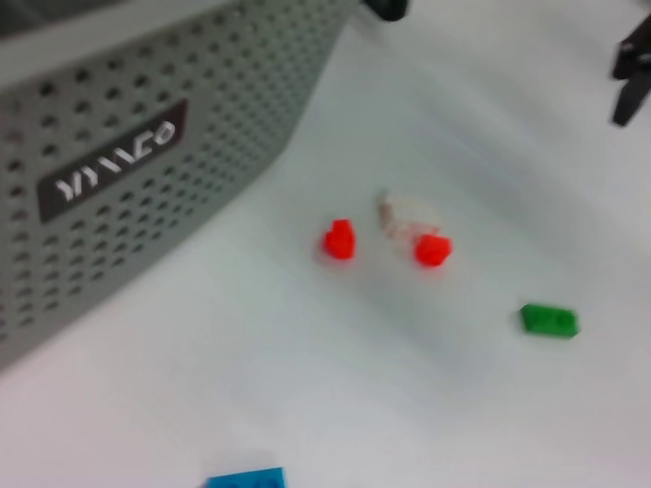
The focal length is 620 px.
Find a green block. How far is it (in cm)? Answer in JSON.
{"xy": [547, 320], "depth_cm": 35.1}
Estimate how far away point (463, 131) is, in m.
0.436
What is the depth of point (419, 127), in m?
0.421
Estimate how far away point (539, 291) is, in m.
0.371
